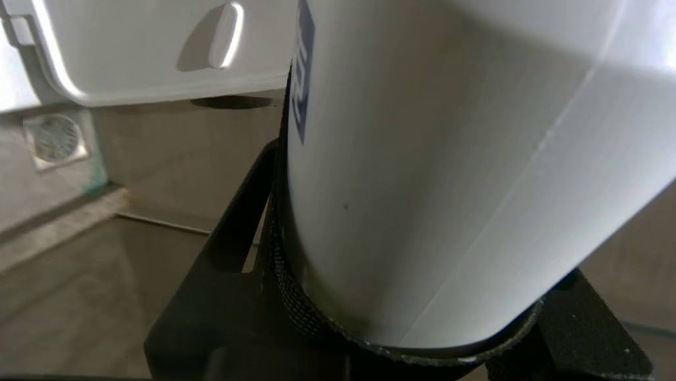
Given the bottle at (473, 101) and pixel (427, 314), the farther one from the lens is pixel (427, 314).
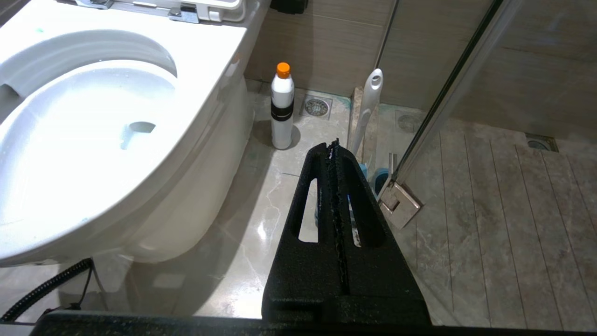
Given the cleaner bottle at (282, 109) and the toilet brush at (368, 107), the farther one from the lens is the cleaner bottle.
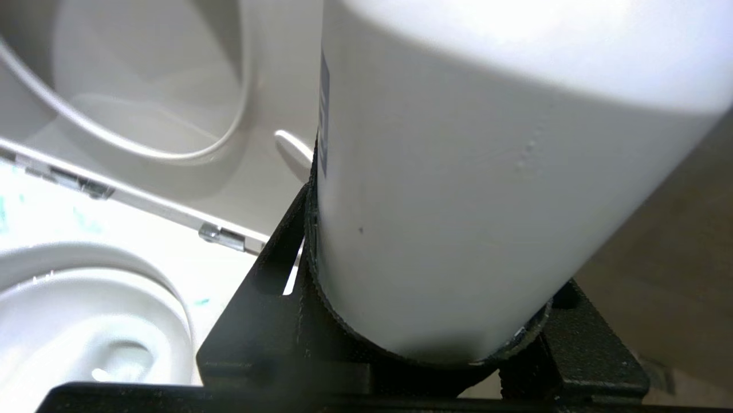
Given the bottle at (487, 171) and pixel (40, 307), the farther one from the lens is pixel (40, 307).
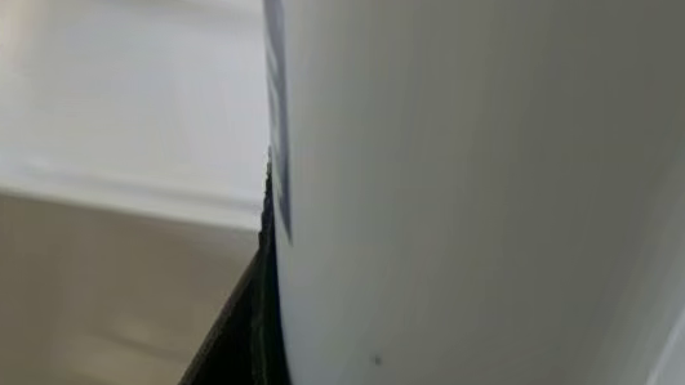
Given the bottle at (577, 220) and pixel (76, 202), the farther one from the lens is pixel (76, 202).
